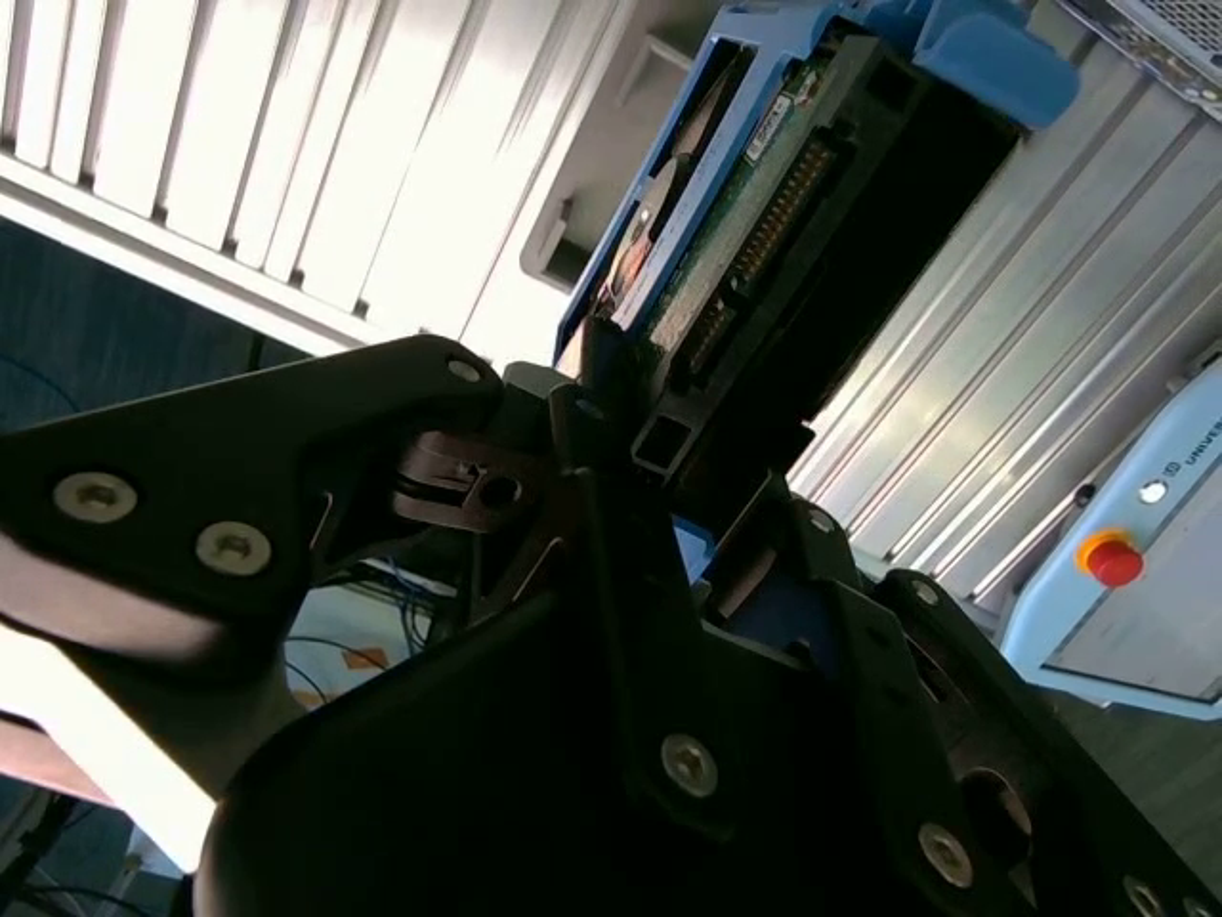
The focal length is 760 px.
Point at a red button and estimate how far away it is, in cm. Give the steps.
Location: (1108, 558)
Endpoints: (1087, 574), (1133, 544)
Size in the image = √((1133 - 1087)² + (574 - 544)²) = 55 px
Physical size ≈ 3.3 cm
Depth = focal length × physical size / size in the image = 760 × 3.3 / 55 = 45.6 cm
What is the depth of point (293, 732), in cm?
6.2
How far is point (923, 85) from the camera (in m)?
0.10
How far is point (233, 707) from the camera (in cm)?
6.9
